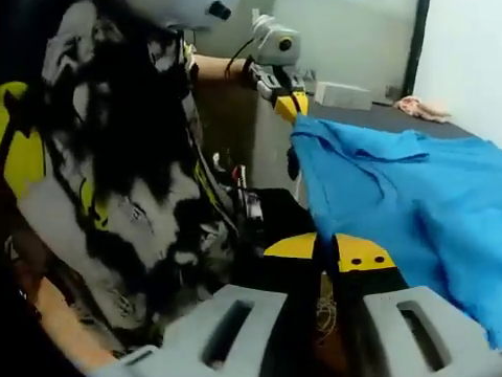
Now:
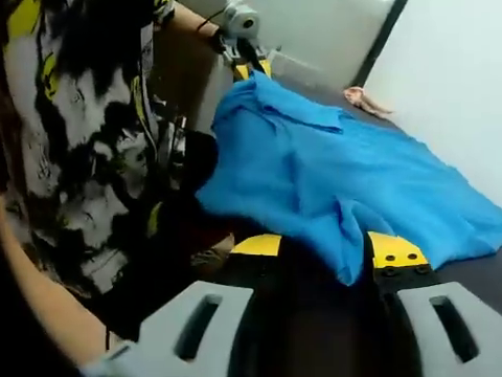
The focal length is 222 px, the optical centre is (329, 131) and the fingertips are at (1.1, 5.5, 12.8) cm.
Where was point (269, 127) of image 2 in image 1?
[369, 178]
